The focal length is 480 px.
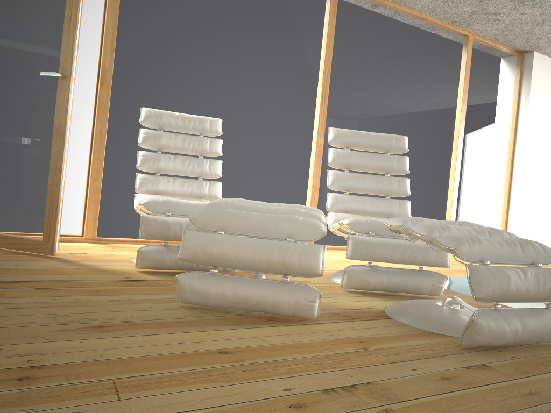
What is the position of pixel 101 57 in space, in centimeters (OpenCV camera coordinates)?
(-122, -95, 335)

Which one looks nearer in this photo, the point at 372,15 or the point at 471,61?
the point at 372,15

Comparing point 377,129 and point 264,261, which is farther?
point 377,129

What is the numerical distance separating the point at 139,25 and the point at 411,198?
310 centimetres

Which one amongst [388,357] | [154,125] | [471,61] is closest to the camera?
[388,357]

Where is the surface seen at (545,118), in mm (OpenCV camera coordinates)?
(3296, -900, 5826)

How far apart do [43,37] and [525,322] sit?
276 cm

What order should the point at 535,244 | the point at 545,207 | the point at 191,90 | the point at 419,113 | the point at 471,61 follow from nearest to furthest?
1. the point at 535,244
2. the point at 191,90
3. the point at 419,113
4. the point at 471,61
5. the point at 545,207

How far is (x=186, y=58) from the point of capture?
12.0ft

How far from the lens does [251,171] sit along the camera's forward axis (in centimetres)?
400

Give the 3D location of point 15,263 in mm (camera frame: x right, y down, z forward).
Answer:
(-1309, 358, 2405)

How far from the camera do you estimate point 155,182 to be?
9.98ft

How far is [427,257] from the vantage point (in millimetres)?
2476

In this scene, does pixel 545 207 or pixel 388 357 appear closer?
pixel 388 357

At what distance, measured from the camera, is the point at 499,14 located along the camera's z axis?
4.70 metres

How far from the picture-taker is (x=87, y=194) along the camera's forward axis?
3.38 meters

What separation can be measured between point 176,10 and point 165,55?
356mm

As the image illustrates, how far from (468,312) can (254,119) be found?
8.11 feet

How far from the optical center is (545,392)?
134cm

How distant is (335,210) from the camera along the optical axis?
3.08 meters

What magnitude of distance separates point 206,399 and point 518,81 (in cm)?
587

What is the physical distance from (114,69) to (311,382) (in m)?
2.84

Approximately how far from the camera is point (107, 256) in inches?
113
